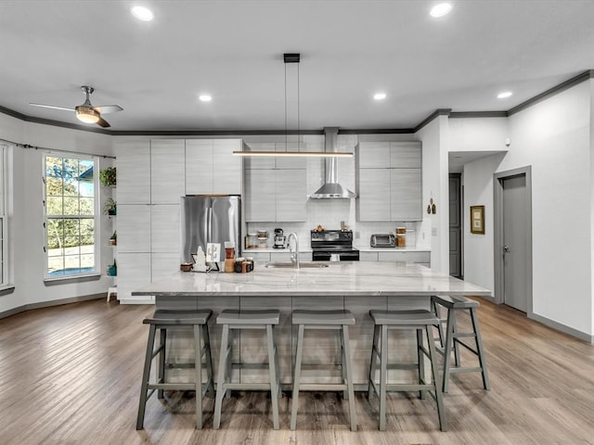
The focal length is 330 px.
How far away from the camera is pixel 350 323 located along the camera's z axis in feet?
7.07

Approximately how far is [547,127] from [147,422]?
5.18 metres

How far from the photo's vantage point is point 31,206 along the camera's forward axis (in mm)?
4965

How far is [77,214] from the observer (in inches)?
212

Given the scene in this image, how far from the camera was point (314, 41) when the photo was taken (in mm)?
2863

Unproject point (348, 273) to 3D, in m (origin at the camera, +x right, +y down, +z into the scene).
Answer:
(0.45, 0.44, 2.87)

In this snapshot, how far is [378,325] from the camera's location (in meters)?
2.37

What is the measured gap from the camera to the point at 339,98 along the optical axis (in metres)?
4.25

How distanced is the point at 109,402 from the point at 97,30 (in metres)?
2.95

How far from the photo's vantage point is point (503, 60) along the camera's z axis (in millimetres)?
3254

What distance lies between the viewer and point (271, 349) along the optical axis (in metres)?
2.17

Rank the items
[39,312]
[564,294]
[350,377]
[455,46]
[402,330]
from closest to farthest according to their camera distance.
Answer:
[350,377], [402,330], [455,46], [564,294], [39,312]

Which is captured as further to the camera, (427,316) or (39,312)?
(39,312)

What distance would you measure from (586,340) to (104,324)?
570 cm

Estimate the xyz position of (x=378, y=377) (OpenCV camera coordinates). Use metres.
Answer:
(0.62, 1.18, 2.48)

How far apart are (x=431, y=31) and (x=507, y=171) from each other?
3011mm

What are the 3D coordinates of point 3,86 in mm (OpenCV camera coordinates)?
(-3460, -1602, 3846)

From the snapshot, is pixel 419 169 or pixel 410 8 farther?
pixel 419 169

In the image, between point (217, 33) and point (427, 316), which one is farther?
point (217, 33)

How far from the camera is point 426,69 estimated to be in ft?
11.3

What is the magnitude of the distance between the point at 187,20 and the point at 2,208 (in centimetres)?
422

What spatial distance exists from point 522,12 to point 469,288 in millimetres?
2137

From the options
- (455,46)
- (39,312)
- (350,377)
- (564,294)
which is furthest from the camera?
(39,312)
